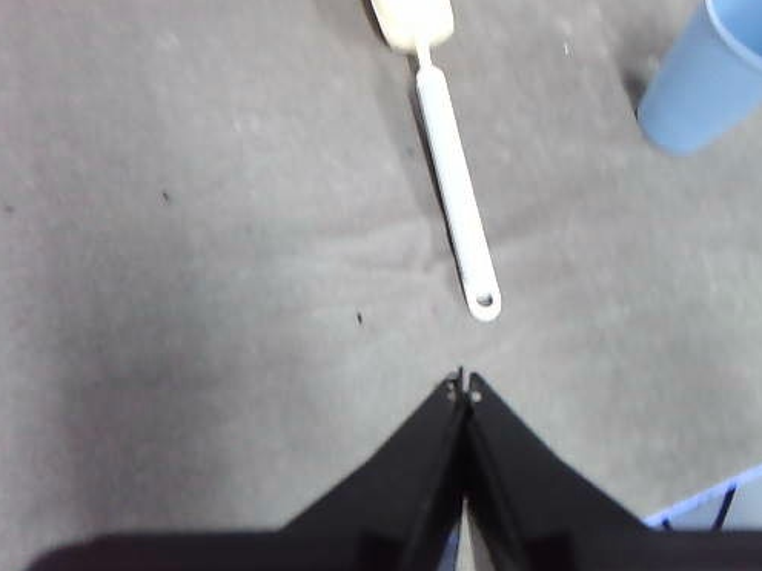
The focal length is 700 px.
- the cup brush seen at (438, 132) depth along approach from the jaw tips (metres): 0.315
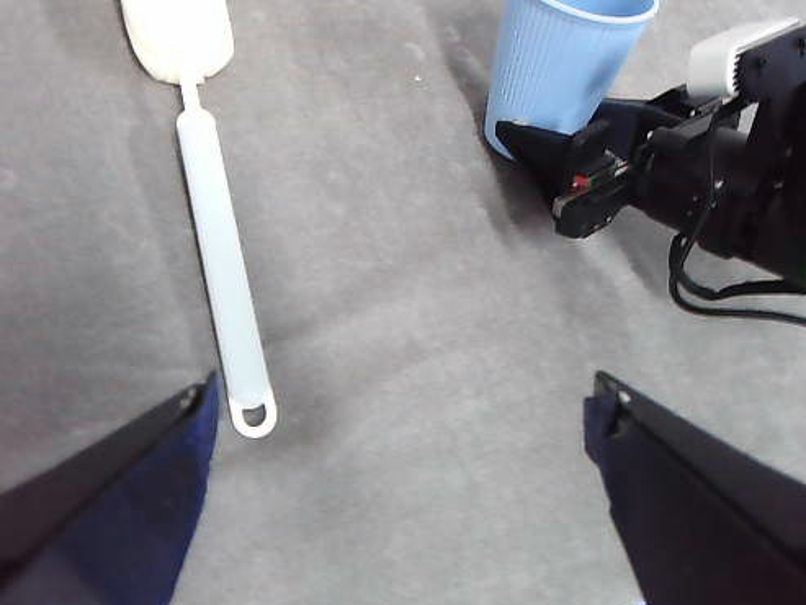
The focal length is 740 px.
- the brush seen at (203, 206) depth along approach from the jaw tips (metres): 0.226
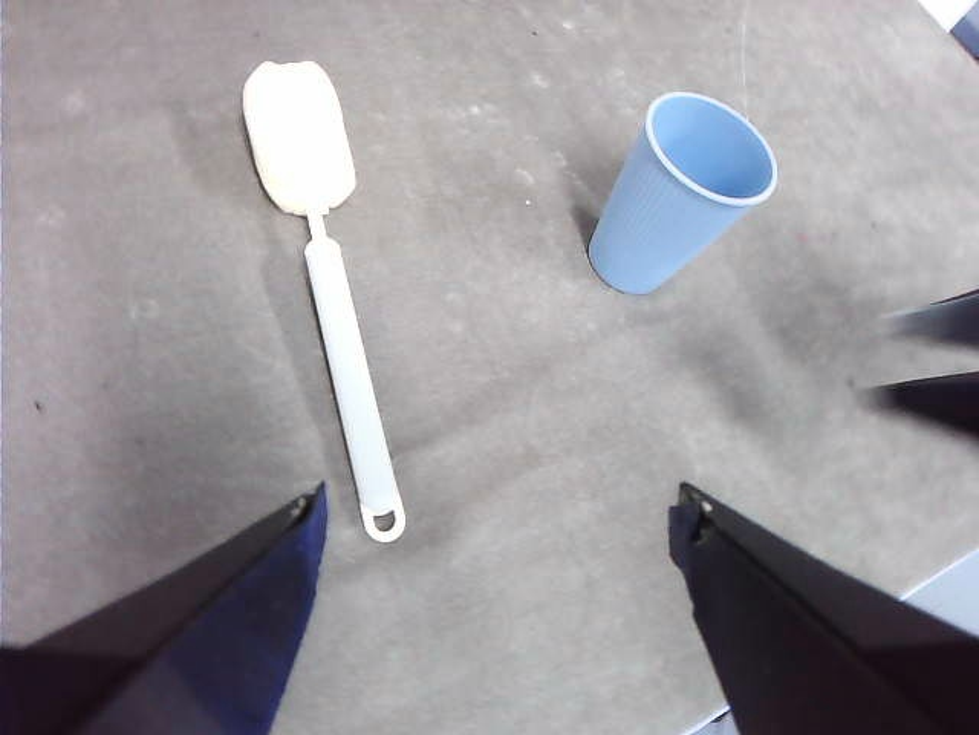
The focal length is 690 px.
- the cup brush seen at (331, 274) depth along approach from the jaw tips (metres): 0.249
